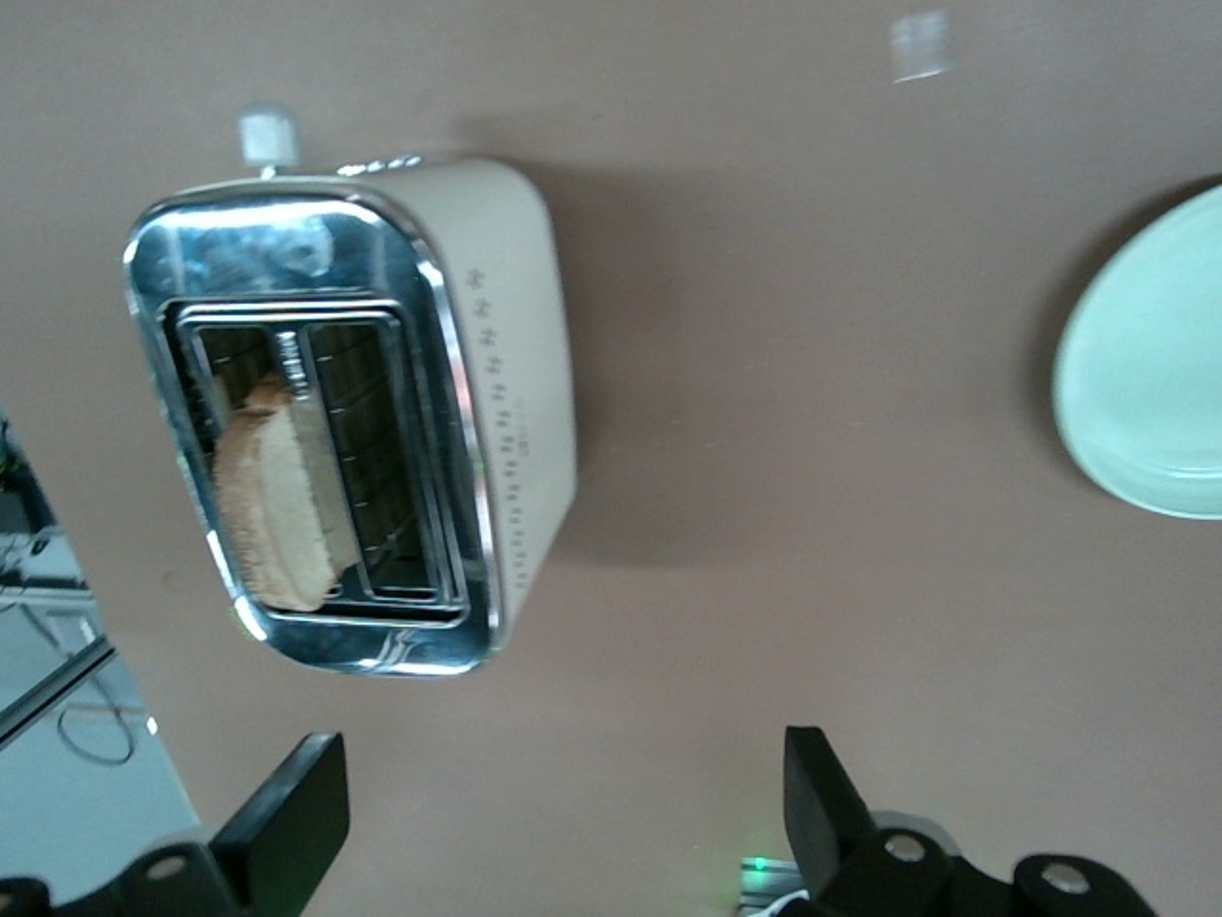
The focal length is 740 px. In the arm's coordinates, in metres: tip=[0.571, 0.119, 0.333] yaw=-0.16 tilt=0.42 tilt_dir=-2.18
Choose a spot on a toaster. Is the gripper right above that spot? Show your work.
Toaster: at (384, 287)
Spot straight below the gripper: (699, 324)
Error right in the picture ≈ -0.111 m
Error up in the picture ≈ 0.063 m
Picture right, in the arm's axes = (cos(yaw), sin(yaw)) = (cos(-0.16), sin(-0.16)) = (0.987, -0.159)
Picture up, in the arm's axes = (-sin(yaw), cos(yaw)) = (0.159, 0.987)
Move = error right · picture right + error up · picture up = -0.111 · (0.987, -0.159) + 0.063 · (0.159, 0.987) = (-0.100, 0.080) m
Goal = tip + move = (0.571, 0.119) + (-0.100, 0.080) = (0.471, 0.199) m
Length of the move = √((-0.100)² + 0.080²) = 0.128 m
Lined up (within 0.02 m)? 0.128 ≥ 0.02, so no
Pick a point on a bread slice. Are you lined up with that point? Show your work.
Bread slice: at (277, 486)
Spot straight below the gripper: (699, 324)
Error right in the picture ≈ -0.162 m
Error up in the picture ≈ -0.016 m
Picture right, in the arm's axes = (cos(yaw), sin(yaw)) = (cos(-0.16), sin(-0.16)) = (0.987, -0.159)
Picture up, in the arm's axes = (-sin(yaw), cos(yaw)) = (0.159, 0.987)
Move = error right · picture right + error up · picture up = -0.162 · (0.987, -0.159) + (-0.016) · (0.159, 0.987) = (-0.162, 0.010) m
Goal = tip + move = (0.571, 0.119) + (-0.162, 0.010) = (0.409, 0.129) m
Length of the move = √((-0.162)² + 0.010²) = 0.162 m
Lined up (within 0.02 m)? 0.162 ≥ 0.02, so no
